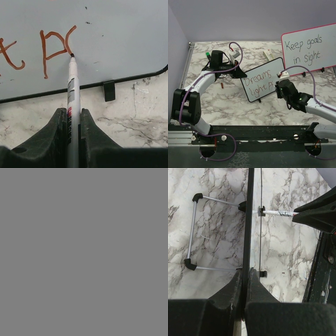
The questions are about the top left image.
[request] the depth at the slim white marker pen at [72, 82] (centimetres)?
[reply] 16.1 centimetres
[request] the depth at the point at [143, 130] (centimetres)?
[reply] 24.6 centimetres
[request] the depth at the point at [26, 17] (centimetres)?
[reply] 15.9 centimetres
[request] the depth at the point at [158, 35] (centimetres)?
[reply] 19.0 centimetres
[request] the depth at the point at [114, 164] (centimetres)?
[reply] 3.3 centimetres
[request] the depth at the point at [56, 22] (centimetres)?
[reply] 16.6 centimetres
